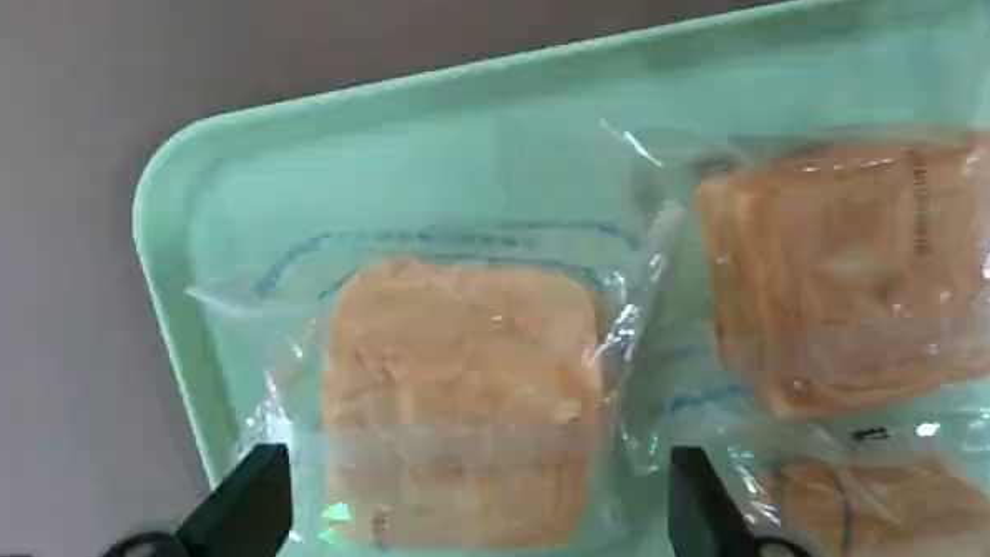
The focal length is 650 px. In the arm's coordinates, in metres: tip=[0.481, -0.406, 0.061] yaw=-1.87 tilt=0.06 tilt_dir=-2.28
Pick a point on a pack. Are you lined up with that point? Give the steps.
Pack: at (457, 404)
Going straight down, the gripper lands at: (484, 425)
Error right in the picture ≈ -0.007 m
Error up in the picture ≈ 0.005 m
Picture right, in the arm's axes = (cos(yaw), sin(yaw)) = (cos(-1.87), sin(-1.87)) = (-0.295, -0.956)
Picture up, in the arm's axes = (-sin(yaw), cos(yaw)) = (0.956, -0.295)
Move = error right × picture right + error up × picture up = -0.007 × (-0.295, -0.956) + 0.005 × (0.956, -0.295) = (0.007, 0.005) m
Goal = tip + move = (0.481, -0.406) + (0.007, 0.005) = (0.488, -0.401) m
Distance to move = √(0.007² + 0.005²) = 0.009 m
Lined up (within 0.02 m)? 0.009 < 0.02, so yes
